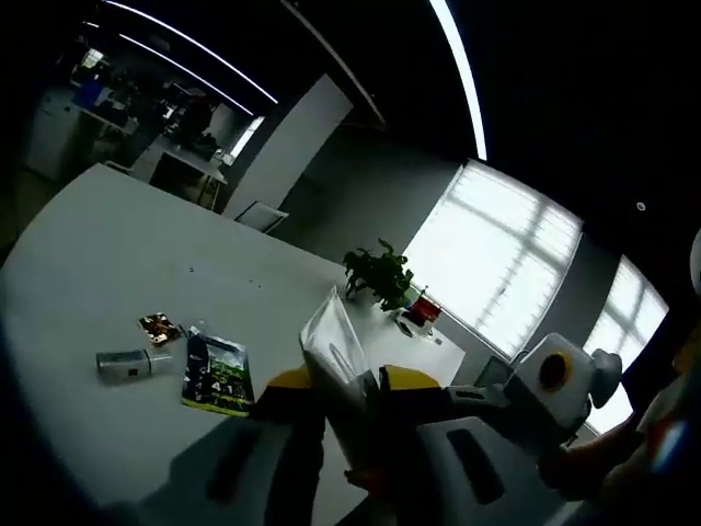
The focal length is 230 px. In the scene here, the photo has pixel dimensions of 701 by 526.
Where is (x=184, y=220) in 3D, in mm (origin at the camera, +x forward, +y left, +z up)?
(669, 623, 151)

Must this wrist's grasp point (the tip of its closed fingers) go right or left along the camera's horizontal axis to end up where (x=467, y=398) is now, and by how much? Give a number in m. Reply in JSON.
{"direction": "right", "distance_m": 0.085}

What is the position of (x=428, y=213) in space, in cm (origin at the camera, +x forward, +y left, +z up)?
(269.4, -91.0, 59.9)

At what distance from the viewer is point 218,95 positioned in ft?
13.15

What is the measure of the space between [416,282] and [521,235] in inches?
54.20

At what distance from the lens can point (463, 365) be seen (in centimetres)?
207.0

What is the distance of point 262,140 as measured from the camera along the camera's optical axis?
248.8 centimetres

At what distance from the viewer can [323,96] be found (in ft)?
8.17

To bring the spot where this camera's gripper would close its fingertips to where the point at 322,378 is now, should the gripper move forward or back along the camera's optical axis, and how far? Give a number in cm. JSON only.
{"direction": "back", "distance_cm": 5.6}

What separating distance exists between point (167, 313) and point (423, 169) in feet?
10.31

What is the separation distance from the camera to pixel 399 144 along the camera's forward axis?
3.12 meters

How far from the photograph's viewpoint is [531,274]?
193.7cm

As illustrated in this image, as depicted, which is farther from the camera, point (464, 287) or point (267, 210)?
point (464, 287)

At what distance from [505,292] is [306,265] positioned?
2070 mm

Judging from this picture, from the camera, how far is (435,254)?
258.4 centimetres

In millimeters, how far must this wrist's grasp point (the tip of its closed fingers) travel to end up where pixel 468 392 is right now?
102

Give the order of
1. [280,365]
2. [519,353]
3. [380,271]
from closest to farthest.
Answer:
[280,365], [380,271], [519,353]

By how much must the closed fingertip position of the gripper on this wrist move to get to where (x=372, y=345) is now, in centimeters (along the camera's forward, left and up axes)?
(67.6, -6.9, -25.4)

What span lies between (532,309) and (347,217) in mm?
2656

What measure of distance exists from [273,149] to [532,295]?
3466 millimetres

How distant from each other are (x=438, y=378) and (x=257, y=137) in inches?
127.35

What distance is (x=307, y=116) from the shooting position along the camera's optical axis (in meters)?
2.54

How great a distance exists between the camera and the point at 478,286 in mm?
2248

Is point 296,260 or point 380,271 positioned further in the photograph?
point 296,260

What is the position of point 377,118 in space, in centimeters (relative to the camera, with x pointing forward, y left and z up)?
(315.5, -35.9, 227.0)

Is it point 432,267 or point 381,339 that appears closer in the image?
point 381,339

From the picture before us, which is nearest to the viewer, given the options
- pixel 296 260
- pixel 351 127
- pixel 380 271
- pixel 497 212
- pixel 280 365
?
pixel 280 365
